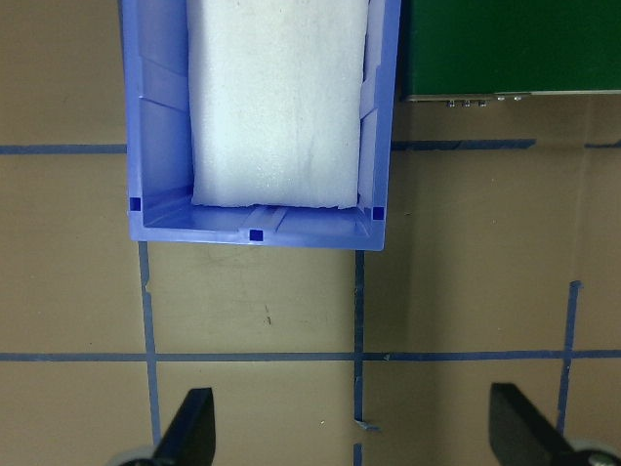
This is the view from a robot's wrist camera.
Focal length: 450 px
i need the depth for point [103, 356]
=> about 20.9 in
How far do you reckon point [103, 356] is from point [98, 200]?
=> about 7.2 in
I need the actual distance from point [14, 298] to point [472, 319], not the on-screen one.
=> about 20.6 in
What's the camera depth reading for point [472, 319]?
=> about 20.2 in
Tell me the distance between the camera and point [14, 298].
=> about 20.4 in
What depth does the camera see point [588, 277] at?
=> about 19.8 in
Guess how far point [227, 148] is from the lens.
=> about 17.6 in
